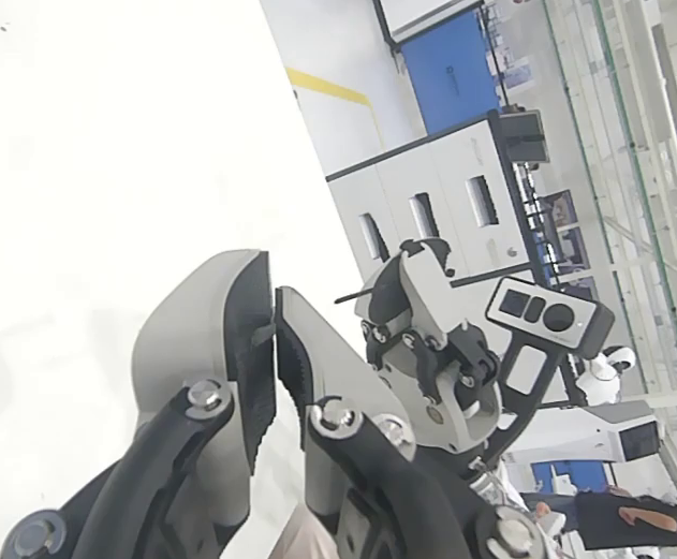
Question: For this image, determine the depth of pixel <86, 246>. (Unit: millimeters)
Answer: 259 mm

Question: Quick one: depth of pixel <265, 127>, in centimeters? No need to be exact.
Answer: 53 cm

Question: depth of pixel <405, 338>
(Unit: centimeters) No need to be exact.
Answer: 28 cm

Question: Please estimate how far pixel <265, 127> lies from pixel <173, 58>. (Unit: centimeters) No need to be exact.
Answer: 15 cm

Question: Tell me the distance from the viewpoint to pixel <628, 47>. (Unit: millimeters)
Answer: 3952 mm

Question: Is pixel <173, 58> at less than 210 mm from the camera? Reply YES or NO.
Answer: NO

